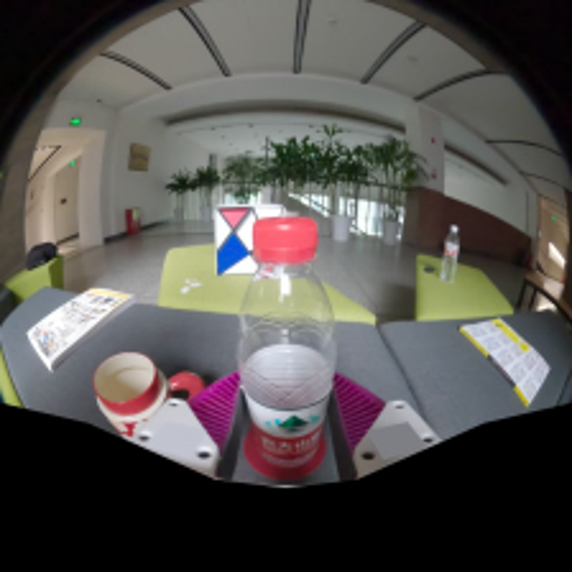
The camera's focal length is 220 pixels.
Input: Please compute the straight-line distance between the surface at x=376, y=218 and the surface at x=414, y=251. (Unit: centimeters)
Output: I'd say 219 centimeters.
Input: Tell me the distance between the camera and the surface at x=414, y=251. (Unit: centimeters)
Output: It's 328 centimeters away.
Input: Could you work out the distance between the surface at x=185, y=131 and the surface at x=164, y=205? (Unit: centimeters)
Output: Somewhere around 249 centimeters.
